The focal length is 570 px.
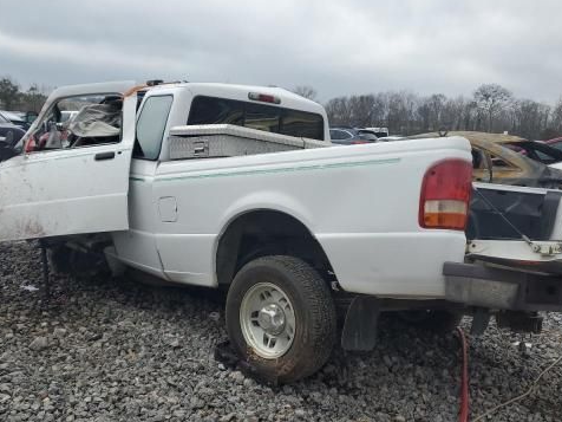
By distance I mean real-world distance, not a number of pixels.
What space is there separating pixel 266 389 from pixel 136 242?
5.82ft

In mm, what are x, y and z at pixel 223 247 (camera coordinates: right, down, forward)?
(-406, 260, 4040)

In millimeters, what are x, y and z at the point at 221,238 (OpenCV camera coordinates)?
(-418, 191, 3995)

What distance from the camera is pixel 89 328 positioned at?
14.6 ft

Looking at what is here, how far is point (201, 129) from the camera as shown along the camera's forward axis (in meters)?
4.24

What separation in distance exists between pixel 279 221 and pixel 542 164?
432 centimetres

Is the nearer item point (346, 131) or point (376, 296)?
point (376, 296)

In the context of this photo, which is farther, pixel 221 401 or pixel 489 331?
pixel 489 331

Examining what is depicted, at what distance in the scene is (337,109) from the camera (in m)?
54.3

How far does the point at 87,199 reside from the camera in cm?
455

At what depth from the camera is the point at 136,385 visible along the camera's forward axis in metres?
3.55

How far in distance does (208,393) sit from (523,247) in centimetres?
202

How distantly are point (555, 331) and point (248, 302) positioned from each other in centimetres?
291

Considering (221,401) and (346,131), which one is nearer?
(221,401)

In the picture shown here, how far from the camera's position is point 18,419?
311 cm

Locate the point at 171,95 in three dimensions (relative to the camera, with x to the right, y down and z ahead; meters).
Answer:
(-0.87, -0.92, 4.58)

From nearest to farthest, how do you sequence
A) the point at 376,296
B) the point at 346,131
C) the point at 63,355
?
the point at 376,296
the point at 63,355
the point at 346,131

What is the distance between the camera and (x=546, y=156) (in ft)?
26.1

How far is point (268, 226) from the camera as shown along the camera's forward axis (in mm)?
3885

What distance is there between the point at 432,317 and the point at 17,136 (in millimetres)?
6773

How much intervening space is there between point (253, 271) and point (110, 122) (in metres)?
2.39

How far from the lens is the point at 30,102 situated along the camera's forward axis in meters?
39.4

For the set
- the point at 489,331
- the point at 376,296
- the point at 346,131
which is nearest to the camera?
the point at 376,296
